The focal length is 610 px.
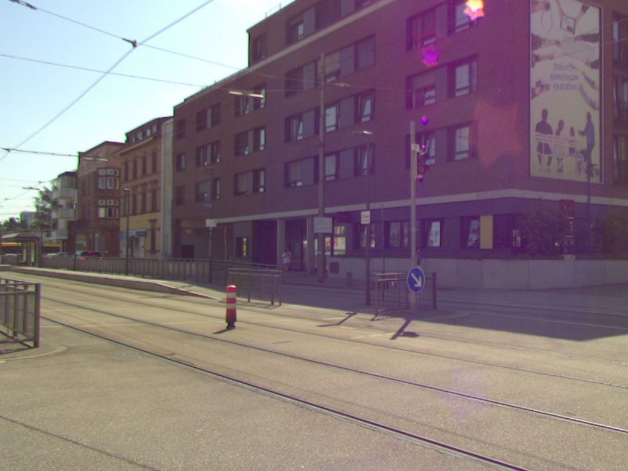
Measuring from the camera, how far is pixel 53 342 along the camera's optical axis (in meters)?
11.0

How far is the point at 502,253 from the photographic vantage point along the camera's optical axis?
82.1 feet

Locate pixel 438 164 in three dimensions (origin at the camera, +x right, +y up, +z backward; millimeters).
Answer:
(5902, 3296, -28572)

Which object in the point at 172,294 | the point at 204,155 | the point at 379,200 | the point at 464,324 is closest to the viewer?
the point at 464,324

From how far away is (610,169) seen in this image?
2762 cm

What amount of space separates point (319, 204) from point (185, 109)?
78.8 ft

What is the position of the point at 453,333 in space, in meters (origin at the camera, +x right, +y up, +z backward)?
(2.59, -1.77, -11.10)

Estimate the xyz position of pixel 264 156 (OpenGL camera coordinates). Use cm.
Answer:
(-325, 525, -4326)

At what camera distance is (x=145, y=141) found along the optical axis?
67587 mm

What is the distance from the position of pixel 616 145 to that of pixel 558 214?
8.36 m

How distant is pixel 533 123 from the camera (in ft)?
83.4

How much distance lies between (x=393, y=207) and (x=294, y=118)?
1191cm

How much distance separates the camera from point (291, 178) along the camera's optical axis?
40616 mm

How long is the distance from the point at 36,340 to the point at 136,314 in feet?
21.7

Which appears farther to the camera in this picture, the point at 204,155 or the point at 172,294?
the point at 204,155

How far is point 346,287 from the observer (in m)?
28.1

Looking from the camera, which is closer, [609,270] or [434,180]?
[609,270]

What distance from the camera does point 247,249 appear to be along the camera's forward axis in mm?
46112

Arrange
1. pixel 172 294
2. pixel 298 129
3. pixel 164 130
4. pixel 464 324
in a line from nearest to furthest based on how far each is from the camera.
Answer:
pixel 464 324 → pixel 172 294 → pixel 298 129 → pixel 164 130

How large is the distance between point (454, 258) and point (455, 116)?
6.41 metres

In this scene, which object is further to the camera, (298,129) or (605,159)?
(298,129)

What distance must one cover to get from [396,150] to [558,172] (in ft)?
27.8

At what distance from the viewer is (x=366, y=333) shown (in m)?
11.6
